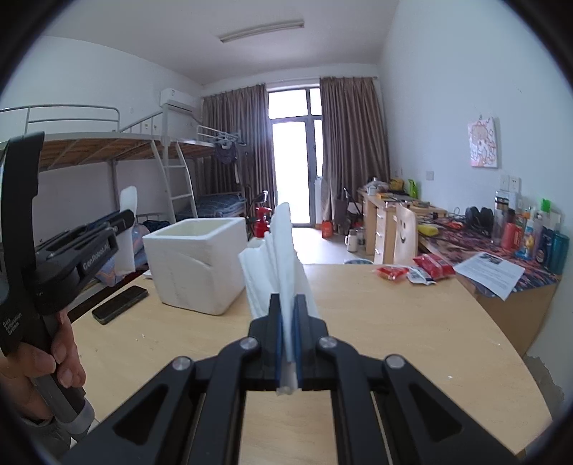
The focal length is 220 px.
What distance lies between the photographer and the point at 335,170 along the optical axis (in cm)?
343.0

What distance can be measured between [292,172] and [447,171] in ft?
9.197

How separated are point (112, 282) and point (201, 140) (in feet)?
6.823

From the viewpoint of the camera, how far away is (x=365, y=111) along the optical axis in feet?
9.950

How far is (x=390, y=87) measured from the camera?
2356 millimetres

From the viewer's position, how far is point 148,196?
2.643 metres

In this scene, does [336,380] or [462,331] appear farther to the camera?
[462,331]

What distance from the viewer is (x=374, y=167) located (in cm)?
328.4

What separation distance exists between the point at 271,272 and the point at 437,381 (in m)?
0.283

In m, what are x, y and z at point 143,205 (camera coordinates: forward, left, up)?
(2.555, 2.006, 0.541)

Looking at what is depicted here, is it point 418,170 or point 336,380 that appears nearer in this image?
point 336,380

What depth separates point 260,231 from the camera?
1.264 ft

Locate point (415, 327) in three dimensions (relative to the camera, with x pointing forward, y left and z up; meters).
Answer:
(0.326, -0.231, -0.150)

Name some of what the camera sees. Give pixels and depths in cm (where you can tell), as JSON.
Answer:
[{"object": "folded white tissue", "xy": [283, 247], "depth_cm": 13.5}, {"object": "dark phone", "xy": [120, 304], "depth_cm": 40.2}, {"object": "box", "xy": [201, 265], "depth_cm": 37.0}, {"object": "printed sheet", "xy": [494, 274]}, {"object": "wooden table", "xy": [394, 340], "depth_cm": 30.6}]

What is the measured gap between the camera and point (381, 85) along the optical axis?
274.8 cm

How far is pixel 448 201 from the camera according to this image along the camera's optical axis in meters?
1.393

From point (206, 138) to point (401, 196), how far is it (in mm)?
2625

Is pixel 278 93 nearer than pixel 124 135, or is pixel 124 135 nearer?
pixel 124 135
